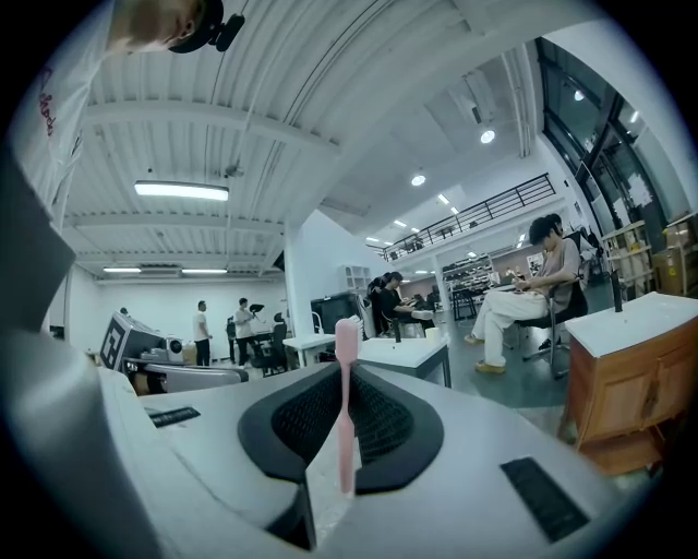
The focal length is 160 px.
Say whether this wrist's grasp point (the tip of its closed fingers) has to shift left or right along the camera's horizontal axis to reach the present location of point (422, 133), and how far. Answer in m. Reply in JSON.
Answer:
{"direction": "right", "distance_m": 2.249}

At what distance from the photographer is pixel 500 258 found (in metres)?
5.074

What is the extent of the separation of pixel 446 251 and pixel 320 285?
5.013m

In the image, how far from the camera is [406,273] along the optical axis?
685.1 centimetres

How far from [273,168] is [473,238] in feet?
20.104

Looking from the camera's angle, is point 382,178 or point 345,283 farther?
point 382,178

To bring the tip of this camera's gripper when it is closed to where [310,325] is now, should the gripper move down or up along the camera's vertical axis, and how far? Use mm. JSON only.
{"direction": "down", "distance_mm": 669}

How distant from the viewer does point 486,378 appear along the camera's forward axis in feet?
3.198

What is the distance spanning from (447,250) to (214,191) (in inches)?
264.76

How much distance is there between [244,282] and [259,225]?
2.863 metres

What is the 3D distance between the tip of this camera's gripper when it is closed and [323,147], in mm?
1935

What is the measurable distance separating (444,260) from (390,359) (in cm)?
651.5

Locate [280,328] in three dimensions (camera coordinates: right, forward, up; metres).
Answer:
(-1.201, 2.709, -0.872)

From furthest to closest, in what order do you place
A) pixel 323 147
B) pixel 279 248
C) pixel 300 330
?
pixel 279 248 → pixel 300 330 → pixel 323 147

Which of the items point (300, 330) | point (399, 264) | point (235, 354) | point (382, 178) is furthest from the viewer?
point (399, 264)

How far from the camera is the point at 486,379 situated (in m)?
0.960

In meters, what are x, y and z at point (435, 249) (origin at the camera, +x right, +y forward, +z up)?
(3.306, 5.857, 1.106)

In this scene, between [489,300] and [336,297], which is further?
[336,297]

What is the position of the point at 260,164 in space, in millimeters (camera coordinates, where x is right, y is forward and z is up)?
(-1048, 1575, 1340)

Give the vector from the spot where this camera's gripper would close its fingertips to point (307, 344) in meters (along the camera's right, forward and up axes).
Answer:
(-0.442, 1.548, -0.648)

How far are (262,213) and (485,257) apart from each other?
646.9 cm

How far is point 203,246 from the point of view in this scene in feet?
9.691

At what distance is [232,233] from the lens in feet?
9.283

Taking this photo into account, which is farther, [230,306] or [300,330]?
[230,306]

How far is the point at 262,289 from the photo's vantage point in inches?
194.90

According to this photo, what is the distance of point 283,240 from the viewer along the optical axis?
10.305 ft

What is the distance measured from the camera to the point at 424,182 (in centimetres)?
579.2
